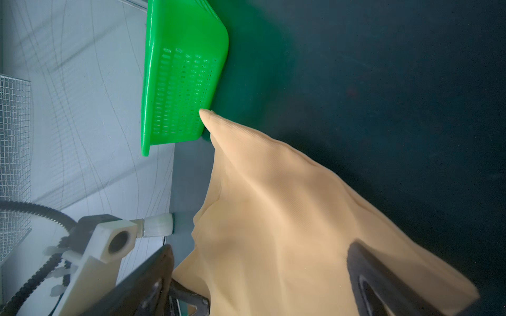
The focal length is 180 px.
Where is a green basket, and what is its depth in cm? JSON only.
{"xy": [187, 35], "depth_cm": 21.6}
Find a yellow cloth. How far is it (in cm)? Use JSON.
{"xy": [280, 220], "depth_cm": 12.6}
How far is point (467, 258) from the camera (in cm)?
7.0
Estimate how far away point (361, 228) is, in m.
0.089
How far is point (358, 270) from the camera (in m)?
0.085
